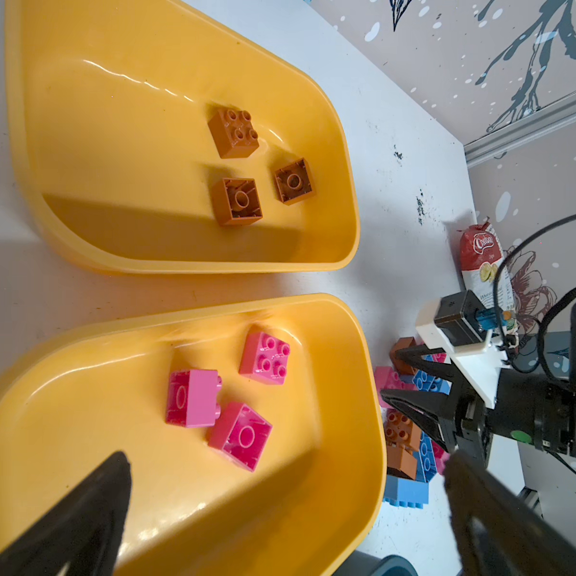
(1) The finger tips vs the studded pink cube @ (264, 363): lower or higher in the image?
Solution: In the image, the finger tips appear lower than the studded pink cube @ (264, 363).
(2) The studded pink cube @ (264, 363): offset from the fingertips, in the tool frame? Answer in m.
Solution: In the end effector's own frame, reaching the studded pink cube @ (264, 363) takes a move of 0.016 metres left, 0.077 metres down and 0.134 metres forward.
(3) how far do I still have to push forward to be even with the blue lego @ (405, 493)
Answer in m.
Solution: Looks like 0.137 metres.
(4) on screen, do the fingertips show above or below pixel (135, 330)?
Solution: In the picture, the fingertips are below pixel (135, 330).
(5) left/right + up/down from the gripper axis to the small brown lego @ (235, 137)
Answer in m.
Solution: The alignment correction needed for the small brown lego @ (235, 137) in the gripper frame is 0.041 metres left and 0.067 metres up.
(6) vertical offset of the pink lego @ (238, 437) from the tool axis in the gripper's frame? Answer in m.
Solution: The up/down move of the end effector in its own frame that lines it up with the pink lego @ (238, 437) is 0.099 metres down.
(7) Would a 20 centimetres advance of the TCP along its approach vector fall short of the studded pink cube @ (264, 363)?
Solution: No.
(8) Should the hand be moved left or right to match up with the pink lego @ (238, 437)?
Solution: Easy: left.
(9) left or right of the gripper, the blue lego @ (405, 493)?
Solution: Looks like right.
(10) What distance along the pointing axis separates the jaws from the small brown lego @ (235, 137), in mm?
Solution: I'd say 227 millimetres.
